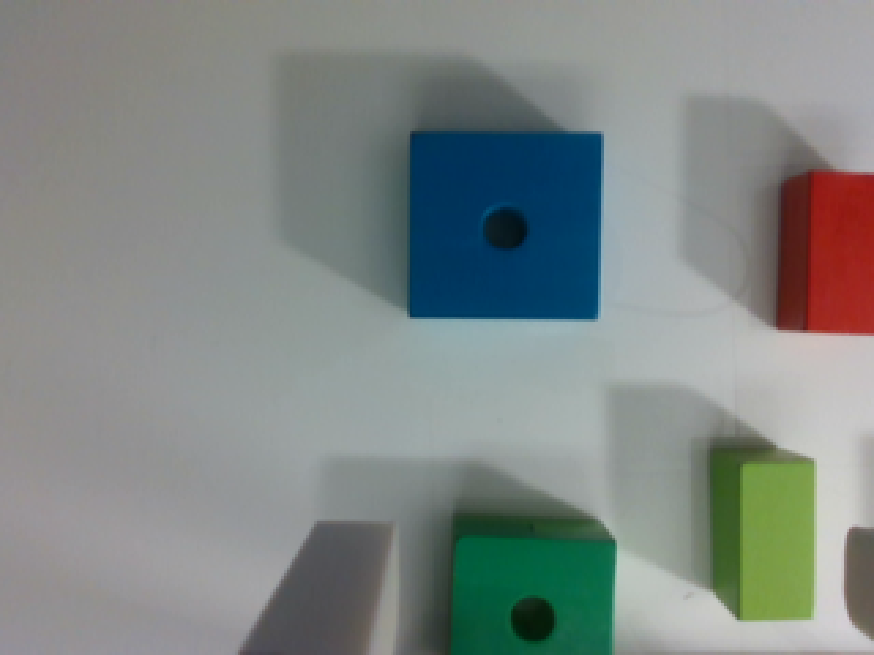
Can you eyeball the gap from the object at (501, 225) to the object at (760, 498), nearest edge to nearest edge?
74 mm
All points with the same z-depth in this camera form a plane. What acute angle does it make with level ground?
2°
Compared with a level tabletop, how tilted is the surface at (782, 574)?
2°
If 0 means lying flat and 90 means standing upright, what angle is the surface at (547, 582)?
2°
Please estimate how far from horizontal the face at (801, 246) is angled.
87°
